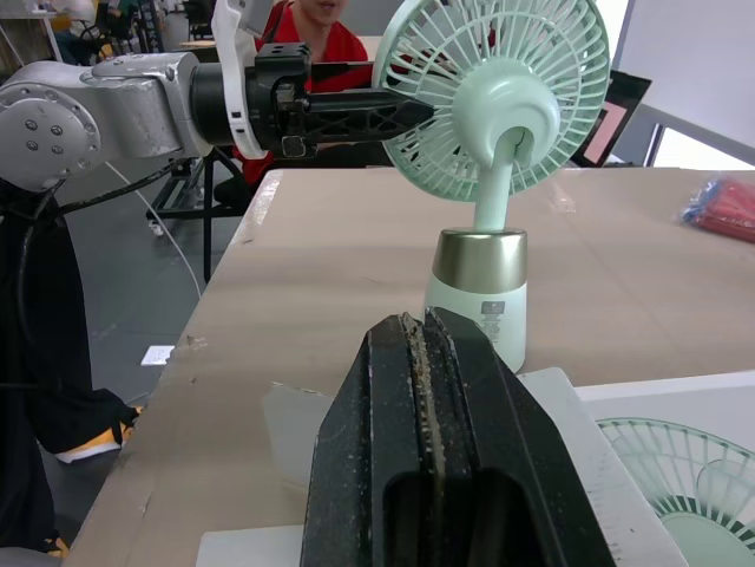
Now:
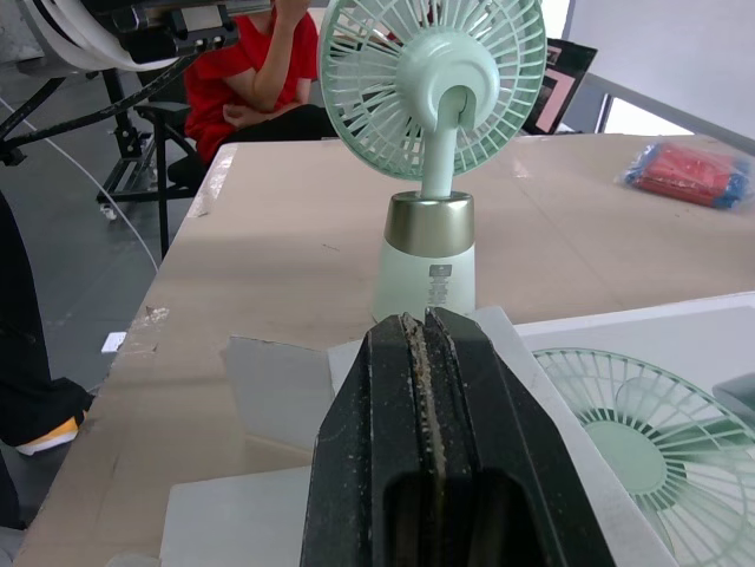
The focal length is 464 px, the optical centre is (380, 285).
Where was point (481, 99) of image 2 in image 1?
[540, 140]
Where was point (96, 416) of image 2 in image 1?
[132, 450]
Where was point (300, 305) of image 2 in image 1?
[340, 341]
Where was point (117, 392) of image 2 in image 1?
[154, 425]
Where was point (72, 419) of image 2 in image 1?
[109, 431]
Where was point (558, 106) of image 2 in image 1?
[608, 137]
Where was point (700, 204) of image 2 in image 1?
out of view
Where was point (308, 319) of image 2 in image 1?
[349, 357]
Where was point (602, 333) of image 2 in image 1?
[675, 402]
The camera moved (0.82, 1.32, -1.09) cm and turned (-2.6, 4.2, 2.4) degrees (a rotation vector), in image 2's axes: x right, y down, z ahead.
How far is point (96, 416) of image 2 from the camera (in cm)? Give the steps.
In image 1: (132, 450)
Lens distortion: small
Without the rotation = (132, 450) rotated by (2.6, -4.2, -2.4) degrees = (98, 444)
Parallax in y = 444 - 416 = 28 px
Pixels from centre = 444 - 285 = 159 px
Depth = (focal length · move down - pixels from centre · move ahead) / parallax = (464 · 1.32 - 159 · (-1.09)) / 28 = (612.48 - (-173.31)) / 28 = 785.79 / 28 = 28.1 cm
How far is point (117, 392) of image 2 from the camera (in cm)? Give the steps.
In image 1: (154, 425)
Lens distortion: small
Without the rotation = (154, 425) rotated by (2.6, -4.2, -2.4) degrees = (120, 418)
Parallax in y = 418 - 392 = 26 px
Pixels from centre = 418 - 285 = 133 px
Depth = (focal length · move down - pixels from centre · move ahead) / parallax = (464 · 1.32 - 133 · (-1.09)) / 26 = (612.48 - (-144.97)) / 26 = 757.45 / 26 = 29.1 cm
